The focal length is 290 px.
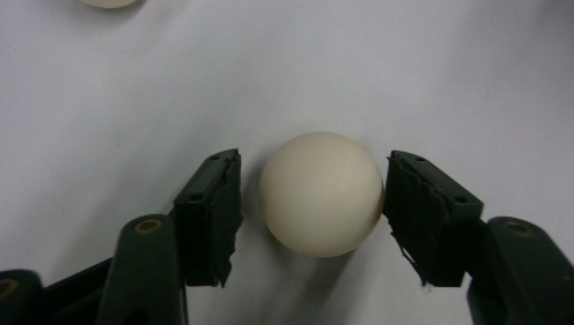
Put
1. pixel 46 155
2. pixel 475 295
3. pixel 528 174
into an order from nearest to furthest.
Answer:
pixel 475 295 → pixel 46 155 → pixel 528 174

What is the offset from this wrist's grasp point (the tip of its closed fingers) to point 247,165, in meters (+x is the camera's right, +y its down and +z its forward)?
(-0.025, -0.006, 0.003)

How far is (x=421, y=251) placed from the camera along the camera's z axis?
7.6cm

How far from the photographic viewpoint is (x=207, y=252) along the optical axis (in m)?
0.069

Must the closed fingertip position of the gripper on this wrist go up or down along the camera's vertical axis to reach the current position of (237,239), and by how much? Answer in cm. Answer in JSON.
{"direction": "down", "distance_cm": 2.1}

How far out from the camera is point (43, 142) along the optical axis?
0.361 ft

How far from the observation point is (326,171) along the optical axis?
8.3 cm

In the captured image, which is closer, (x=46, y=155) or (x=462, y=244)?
(x=462, y=244)

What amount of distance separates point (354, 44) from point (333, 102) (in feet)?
0.103

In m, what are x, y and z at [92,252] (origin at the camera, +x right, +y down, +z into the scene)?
(-0.069, 0.032, 0.103)

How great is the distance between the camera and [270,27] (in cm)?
13.2

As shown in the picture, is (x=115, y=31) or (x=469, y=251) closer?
(x=469, y=251)

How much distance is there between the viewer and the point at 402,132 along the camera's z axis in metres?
0.127

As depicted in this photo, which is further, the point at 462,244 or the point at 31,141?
the point at 31,141

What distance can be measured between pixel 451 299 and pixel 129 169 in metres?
0.134

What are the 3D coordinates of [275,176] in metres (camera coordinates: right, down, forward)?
(-0.003, 0.004, 0.087)

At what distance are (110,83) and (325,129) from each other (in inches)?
3.54

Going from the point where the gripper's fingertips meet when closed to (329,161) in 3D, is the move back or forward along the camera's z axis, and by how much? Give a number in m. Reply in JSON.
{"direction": "back", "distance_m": 0.030}

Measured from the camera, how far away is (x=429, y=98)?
0.436 ft

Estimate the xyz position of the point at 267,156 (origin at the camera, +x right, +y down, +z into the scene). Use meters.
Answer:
(-0.008, -0.003, 0.118)

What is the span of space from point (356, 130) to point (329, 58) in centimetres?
3.5

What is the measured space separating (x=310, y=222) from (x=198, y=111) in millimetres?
68

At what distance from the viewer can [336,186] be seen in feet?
0.267

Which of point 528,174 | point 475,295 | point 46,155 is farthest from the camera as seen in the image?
point 528,174

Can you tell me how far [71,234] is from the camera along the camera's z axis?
10.4 centimetres

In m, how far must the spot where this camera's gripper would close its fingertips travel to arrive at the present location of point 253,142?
0.028

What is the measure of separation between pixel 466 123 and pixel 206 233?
123 mm
